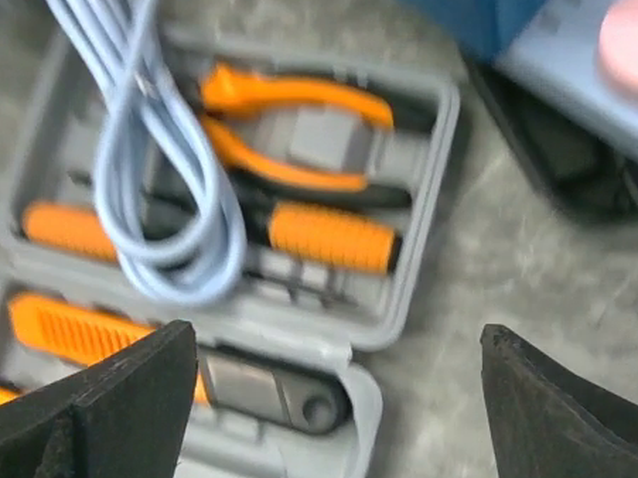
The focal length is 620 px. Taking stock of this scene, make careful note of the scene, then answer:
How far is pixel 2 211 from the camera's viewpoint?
30.1cm

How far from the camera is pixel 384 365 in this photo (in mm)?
265

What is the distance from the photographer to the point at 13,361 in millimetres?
308

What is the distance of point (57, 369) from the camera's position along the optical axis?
0.974ft

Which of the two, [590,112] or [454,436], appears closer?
[590,112]

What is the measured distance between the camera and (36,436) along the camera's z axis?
8.1 centimetres

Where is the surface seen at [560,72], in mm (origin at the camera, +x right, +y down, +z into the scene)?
(84, -58, 209)

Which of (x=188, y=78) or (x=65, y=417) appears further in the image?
(x=188, y=78)

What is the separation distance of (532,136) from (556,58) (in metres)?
0.049

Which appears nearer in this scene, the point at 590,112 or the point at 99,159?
the point at 590,112

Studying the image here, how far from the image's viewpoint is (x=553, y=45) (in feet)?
0.693

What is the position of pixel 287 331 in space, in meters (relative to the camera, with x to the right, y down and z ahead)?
(-0.013, 0.039, 0.261)

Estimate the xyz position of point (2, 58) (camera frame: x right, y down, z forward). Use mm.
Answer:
(-172, -98, 347)

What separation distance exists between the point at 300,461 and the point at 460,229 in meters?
0.123

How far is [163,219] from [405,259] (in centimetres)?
10.5

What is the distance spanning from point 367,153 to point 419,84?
0.038m

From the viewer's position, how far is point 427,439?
25.4 centimetres

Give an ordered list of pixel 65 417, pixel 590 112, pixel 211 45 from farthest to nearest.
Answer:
pixel 211 45, pixel 590 112, pixel 65 417

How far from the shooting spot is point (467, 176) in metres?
0.273

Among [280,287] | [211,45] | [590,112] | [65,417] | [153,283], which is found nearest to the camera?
[65,417]

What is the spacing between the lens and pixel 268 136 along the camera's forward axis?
0.950 ft

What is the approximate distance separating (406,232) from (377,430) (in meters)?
0.087

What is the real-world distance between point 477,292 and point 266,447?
11.5 centimetres
